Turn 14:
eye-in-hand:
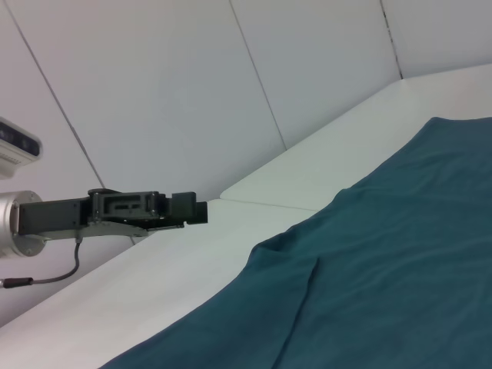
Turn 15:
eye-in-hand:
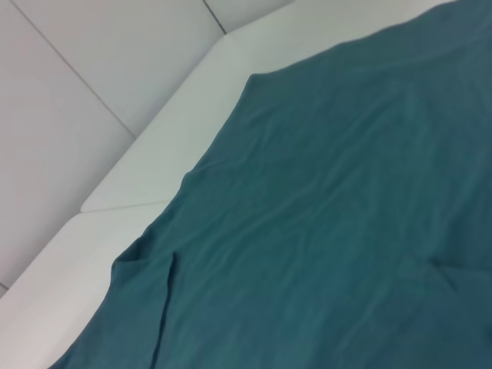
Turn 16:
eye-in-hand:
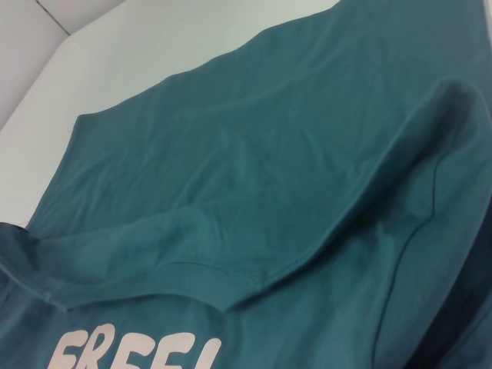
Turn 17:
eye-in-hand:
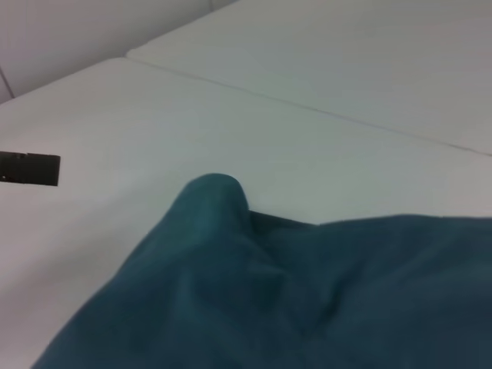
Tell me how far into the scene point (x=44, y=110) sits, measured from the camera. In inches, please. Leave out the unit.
24.7

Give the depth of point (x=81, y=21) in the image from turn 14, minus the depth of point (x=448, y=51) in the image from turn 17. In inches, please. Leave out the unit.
9.7

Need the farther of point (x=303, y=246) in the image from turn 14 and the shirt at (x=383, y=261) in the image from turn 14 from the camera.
point (x=303, y=246) in the image from turn 14

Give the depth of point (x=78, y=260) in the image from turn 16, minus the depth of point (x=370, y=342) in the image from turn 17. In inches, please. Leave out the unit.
8.0

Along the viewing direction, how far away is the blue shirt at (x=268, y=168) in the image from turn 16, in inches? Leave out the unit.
14.9

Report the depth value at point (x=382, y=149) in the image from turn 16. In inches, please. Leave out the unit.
12.6

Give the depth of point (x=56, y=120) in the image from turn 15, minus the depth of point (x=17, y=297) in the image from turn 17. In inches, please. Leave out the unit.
22.4

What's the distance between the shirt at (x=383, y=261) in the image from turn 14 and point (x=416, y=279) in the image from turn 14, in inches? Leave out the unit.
1.9

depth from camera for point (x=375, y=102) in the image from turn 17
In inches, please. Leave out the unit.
18.7

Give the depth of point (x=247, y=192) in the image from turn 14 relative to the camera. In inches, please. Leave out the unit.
33.6

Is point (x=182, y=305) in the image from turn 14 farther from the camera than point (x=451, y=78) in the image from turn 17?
yes

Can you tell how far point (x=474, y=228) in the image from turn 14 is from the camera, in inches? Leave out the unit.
18.1

